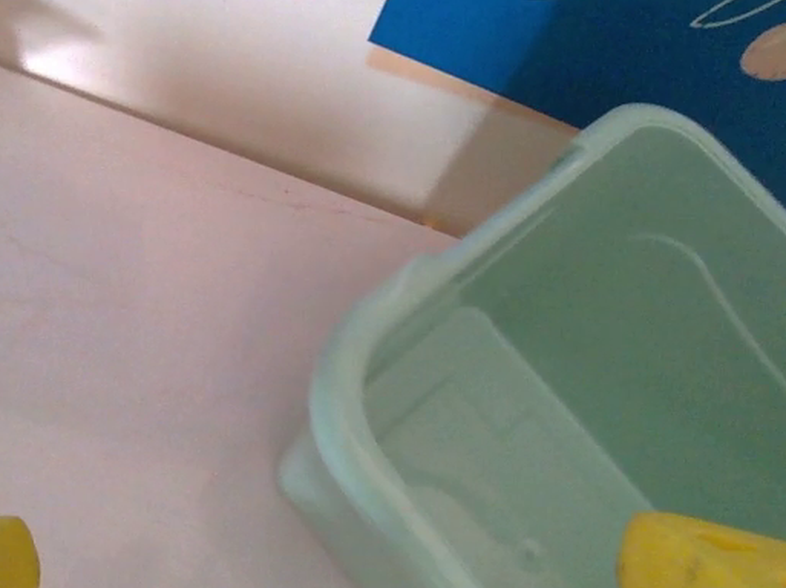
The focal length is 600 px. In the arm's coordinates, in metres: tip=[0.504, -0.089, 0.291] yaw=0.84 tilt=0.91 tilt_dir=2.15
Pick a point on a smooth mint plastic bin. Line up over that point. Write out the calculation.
Smooth mint plastic bin: at (507, 438)
Spot straight below the gripper: (174, 576)
Offset right in the image ≈ 0.219 m
Offset up in the image ≈ 0.087 m
Image right, in the arm's axes = (cos(yaw), sin(yaw)) = (cos(0.84), sin(0.84)) = (0.667, 0.745)
Image up, in the arm's axes = (-sin(yaw), cos(yaw)) = (-0.745, 0.667)
Move = offset right × image right + offset up × image up = 0.219 × (0.667, 0.745) + 0.087 × (-0.745, 0.667) = (0.081, 0.221) m
Target = tip + move = (0.504, -0.089) + (0.081, 0.221) = (0.585, 0.132) m
Length of the move = √(0.081² + 0.221²) = 0.235 m
Lined up before moving (within 0.02 m)? 0.235 ≥ 0.02, so no
